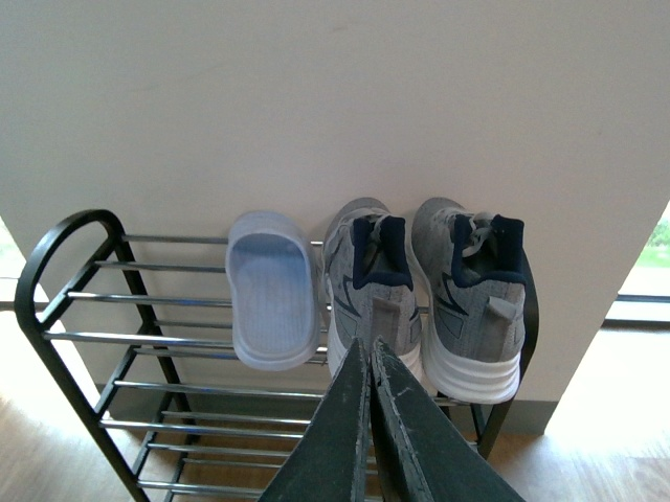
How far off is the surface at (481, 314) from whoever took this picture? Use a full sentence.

The distance between the lens and the surface at (481, 314) is 29.1 cm.

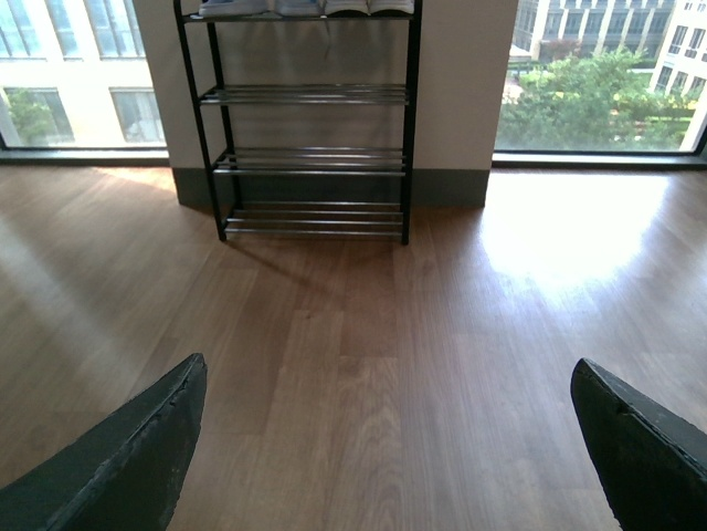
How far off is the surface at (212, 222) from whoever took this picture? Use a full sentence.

The distance between the lens and the surface at (212, 222) is 127.8 cm.

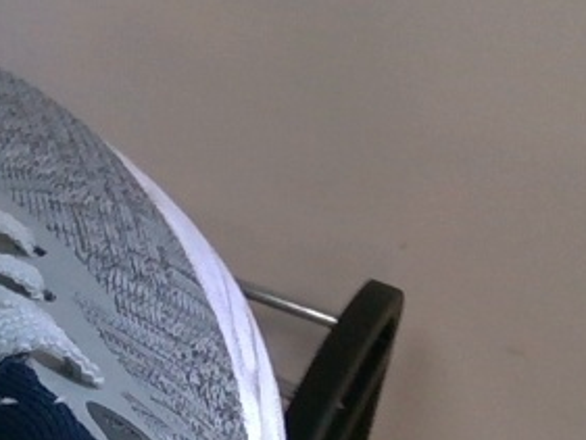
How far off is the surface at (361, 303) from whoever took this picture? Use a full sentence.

The distance between the lens and the surface at (361, 303) is 40.9 cm.

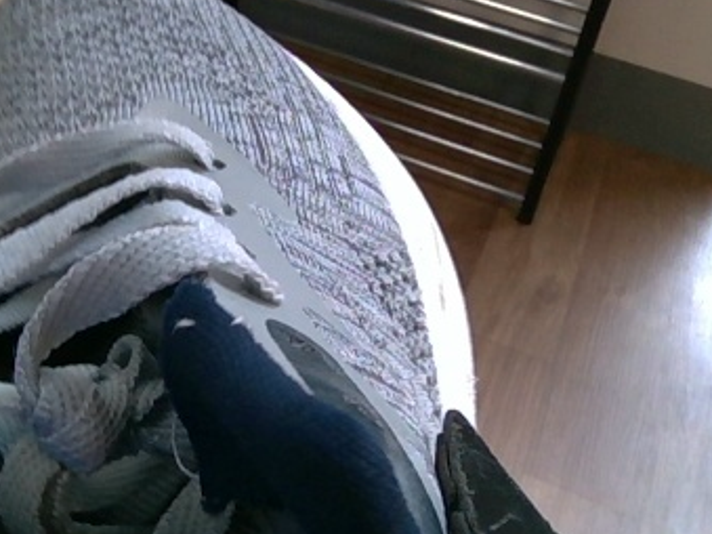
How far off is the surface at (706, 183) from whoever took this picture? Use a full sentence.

The distance between the lens and the surface at (706, 183) is 115.4 cm.

